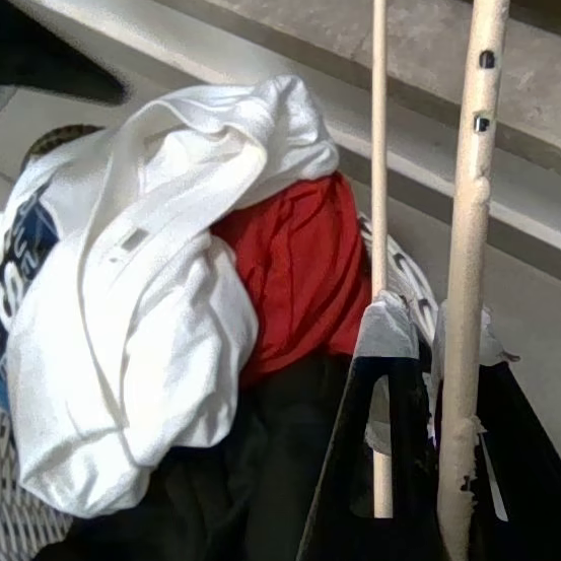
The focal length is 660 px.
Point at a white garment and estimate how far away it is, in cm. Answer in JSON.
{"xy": [133, 321], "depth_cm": 37.1}
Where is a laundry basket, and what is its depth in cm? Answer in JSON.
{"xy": [15, 526], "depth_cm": 49.0}
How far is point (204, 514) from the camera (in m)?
0.43
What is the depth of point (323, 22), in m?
0.59
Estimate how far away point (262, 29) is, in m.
0.63
